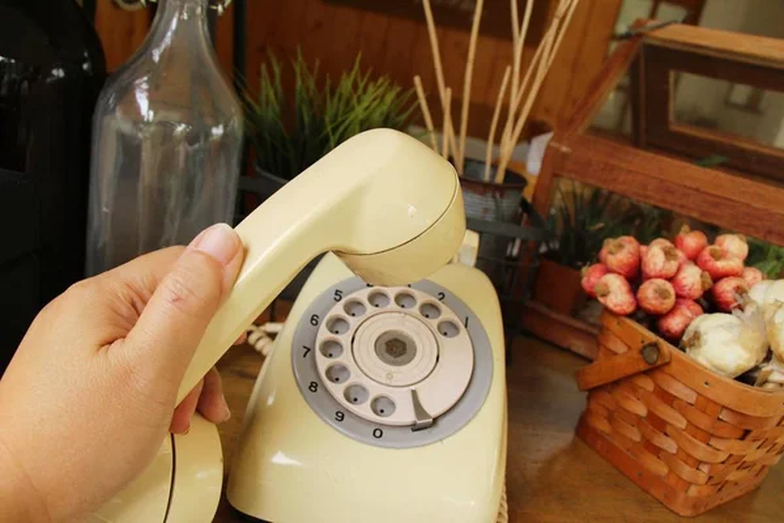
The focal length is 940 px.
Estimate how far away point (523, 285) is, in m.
0.740
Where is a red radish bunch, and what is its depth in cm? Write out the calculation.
Pixel: (672, 279)
Opposite edges: (582, 284), (761, 272)
Size in pixels = sqrt((761 - 582)^2 + (284 - 272)^2) = 179 px
Real size: about 11.4 cm
Distance = focal length * real size / size in pixels = 940 * 11.4 / 179 = 59.9 cm
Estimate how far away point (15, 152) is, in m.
0.544
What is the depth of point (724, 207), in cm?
66.3
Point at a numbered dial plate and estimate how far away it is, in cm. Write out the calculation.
Pixel: (391, 362)
Opposite edges: (294, 344), (490, 378)
Size in pixels = sqrt((490 - 294)^2 + (378 - 344)^2) = 199 px
Real size: about 11.3 cm
Distance = focal length * real size / size in pixels = 940 * 11.3 / 199 = 53.4 cm
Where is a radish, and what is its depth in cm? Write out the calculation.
Pixel: (678, 319)
Opposite edges: (663, 335), (695, 302)
Size in pixels = sqrt((695 - 663)^2 + (335 - 302)^2) = 46 px
Real size: about 2.9 cm
Distance = focal length * real size / size in pixels = 940 * 2.9 / 46 = 59.3 cm
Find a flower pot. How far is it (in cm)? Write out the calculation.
Pixel: (558, 288)
Opposite edges: (540, 260), (578, 310)
Size in pixels = sqrt((578 - 540)^2 + (310 - 260)^2) = 63 px
Real size: about 5.0 cm
Distance = focal length * real size / size in pixels = 940 * 5.0 / 63 = 74.6 cm
